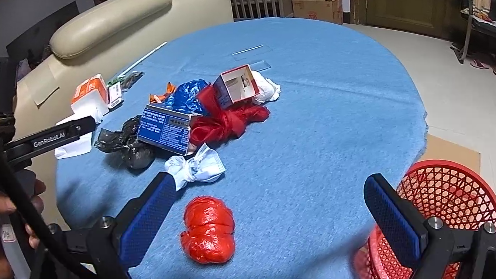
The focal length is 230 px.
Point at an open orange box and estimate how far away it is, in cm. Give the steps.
Location: (237, 87)
Endpoints: (217, 93), (254, 79)
Apparent span = √((254 − 217)² + (93 − 79)²) = 40 px
Real span ≈ 5.6 cm
Depth = focal length × real span / apparent span = 230 × 5.6 / 40 = 32.2 cm
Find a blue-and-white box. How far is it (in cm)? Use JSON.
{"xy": [165, 129], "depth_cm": 27.8}
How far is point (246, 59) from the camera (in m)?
0.519
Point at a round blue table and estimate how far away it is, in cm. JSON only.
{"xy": [320, 142], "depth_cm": 28.0}
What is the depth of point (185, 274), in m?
0.163
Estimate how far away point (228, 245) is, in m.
0.173
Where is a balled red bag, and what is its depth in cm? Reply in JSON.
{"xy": [209, 229], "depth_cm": 17.8}
